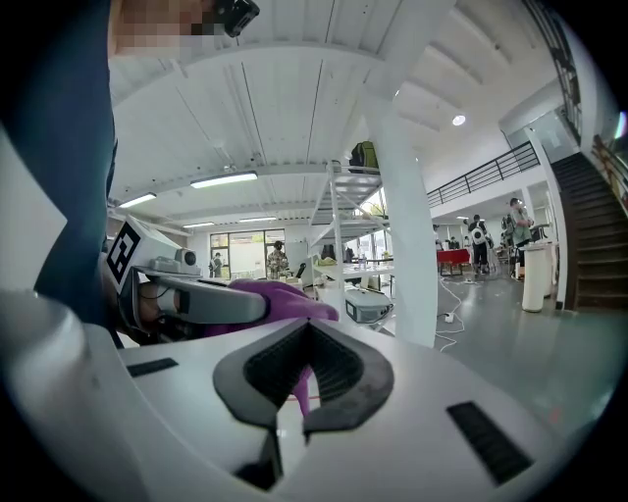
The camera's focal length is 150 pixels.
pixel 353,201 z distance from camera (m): 1.85
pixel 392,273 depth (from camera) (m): 1.15
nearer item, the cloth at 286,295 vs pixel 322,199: cloth at 286,295
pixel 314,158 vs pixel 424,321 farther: pixel 314,158
